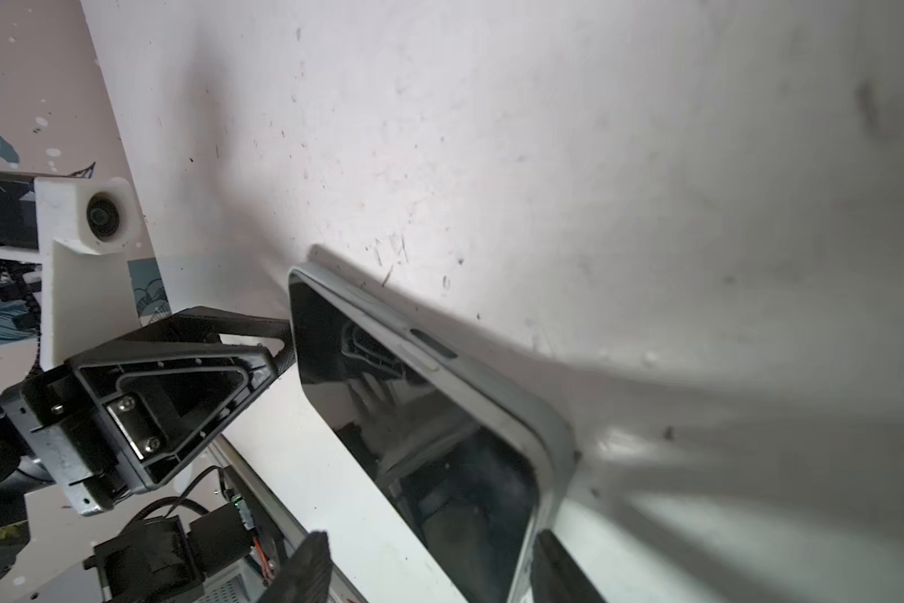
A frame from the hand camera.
[INFO] gripper translation to the phone: 0.9 cm right / 1.3 cm up / 2.2 cm forward
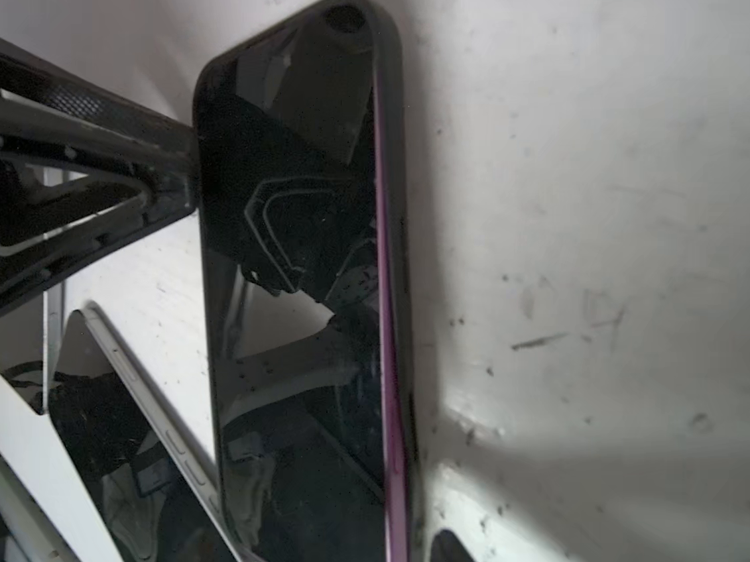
[INFO] gripper translation to the phone near (x=296, y=101): 0.5 cm left / 7.8 cm up / 6.3 cm forward
